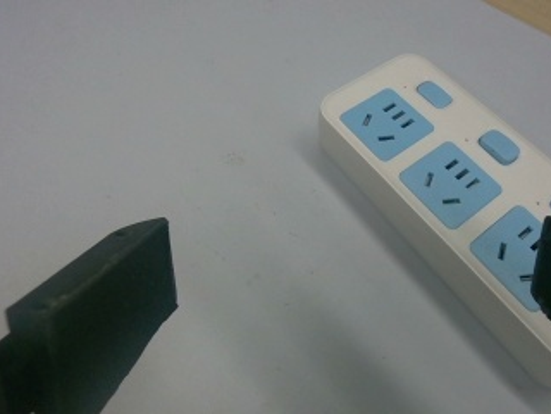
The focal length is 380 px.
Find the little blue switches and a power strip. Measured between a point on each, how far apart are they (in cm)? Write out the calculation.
Little blue switches: at (500, 147), depth ≈ 17.0 cm
Power strip: at (436, 181), depth ≈ 16.3 cm
Offset in the image plane ≈ 3.5 cm
Depth offset = 17.0 - 16.3 = 0.7 cm
Straight-line distance = √(offset in the image plane² + depth offset²) = √(3.5² + 0.7²) = 3.6 cm
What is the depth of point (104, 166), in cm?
19.8
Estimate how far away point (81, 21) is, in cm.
25.4
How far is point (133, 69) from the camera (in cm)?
23.3
